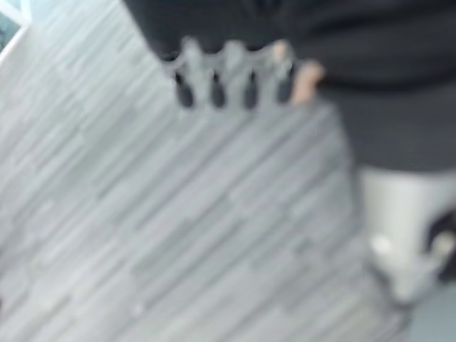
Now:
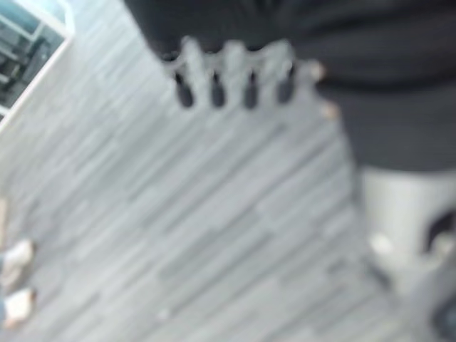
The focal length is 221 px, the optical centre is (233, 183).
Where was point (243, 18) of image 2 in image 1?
on the gripper
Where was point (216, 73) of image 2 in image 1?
on the gripper
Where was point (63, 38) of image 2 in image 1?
[19, 26]
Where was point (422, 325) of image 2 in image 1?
[381, 295]
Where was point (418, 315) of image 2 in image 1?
[377, 286]
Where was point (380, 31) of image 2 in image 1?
on the gripper
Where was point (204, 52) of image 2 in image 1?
on the gripper
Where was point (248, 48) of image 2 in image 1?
on the gripper
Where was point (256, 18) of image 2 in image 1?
on the gripper
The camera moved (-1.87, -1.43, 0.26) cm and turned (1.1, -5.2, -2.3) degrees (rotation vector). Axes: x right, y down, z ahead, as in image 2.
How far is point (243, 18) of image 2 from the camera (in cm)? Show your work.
Same point in image 1: it moves with the camera, so can't triangulate
Depth ~ 7.3 cm
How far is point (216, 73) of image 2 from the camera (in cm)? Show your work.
Same point in image 1: it moves with the camera, so can't triangulate
Depth ~ 12.5 cm
